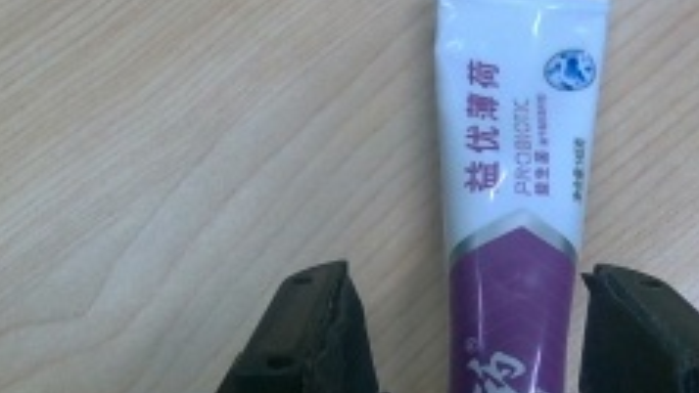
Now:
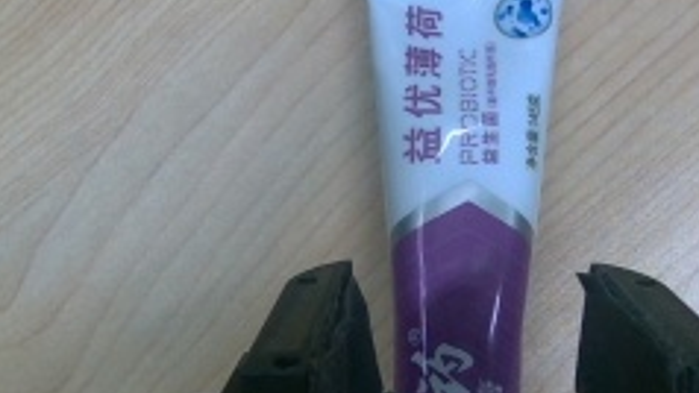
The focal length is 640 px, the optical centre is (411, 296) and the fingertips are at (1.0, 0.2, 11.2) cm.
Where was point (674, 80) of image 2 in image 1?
out of view
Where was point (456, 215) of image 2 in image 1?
[511, 238]
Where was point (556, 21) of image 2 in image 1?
[598, 78]
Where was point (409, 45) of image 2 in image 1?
[470, 92]
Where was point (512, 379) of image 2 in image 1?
[558, 387]
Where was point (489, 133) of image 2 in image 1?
[540, 169]
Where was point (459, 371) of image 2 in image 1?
[512, 377]
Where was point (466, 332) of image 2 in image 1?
[518, 342]
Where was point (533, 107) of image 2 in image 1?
[579, 148]
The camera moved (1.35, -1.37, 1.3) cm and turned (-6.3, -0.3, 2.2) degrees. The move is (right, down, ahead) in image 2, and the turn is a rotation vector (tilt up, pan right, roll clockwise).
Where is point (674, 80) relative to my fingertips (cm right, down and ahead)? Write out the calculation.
Match in image 1: out of view, so can't triangulate
Depth ≈ 15.0 cm
Right of the camera = (x − centre x) × depth / focal length = (674 − 411) × 15.0 / 640 = 6.2 cm
Down from the camera = (y − centre y) × depth / focal length = (80 − 296) × 15.0 / 640 = -5.1 cm
Offset = (right, down, depth) − fingertips = (6.2, -5.1, 15.0) − (1.0, 0.2, 11.2) = (5.2, -5.3, 3.8) cm
Between the fingers? no
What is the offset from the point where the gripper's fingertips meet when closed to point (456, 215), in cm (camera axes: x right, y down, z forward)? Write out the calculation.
Match in image 1: (511, 238)
Lens distortion: small
Without the rotation = (511, 238) rotated by (6.3, 0.3, -2.2) degrees = (512, 162)
Shift in x = 512 − 456 = 56 px
Pixels from centre = 512 − 411 = 101 px
Depth = (focal length × move right − pixels from centre × move ahead) / shift = (640 × 1.35 − 101 × 1.3) / 56 = (864 − 131.3) / 56 = 732.7 / 56 = 13.1 cm
Right of the camera = (x − centre x) × depth / focal length = (456 − 411) × 13.1 / 640 = 0.9 cm
Down from the camera = (y − centre y) × depth / focal length = (215 − 296) × 13.1 / 640 = -1.7 cm
Offset = (right, down, depth) − fingertips = (0.9, -1.7, 13.1) − (1.0, 0.2, 11.2) = (-0.1, -1.9, 1.9) cm
Between the fingers? no
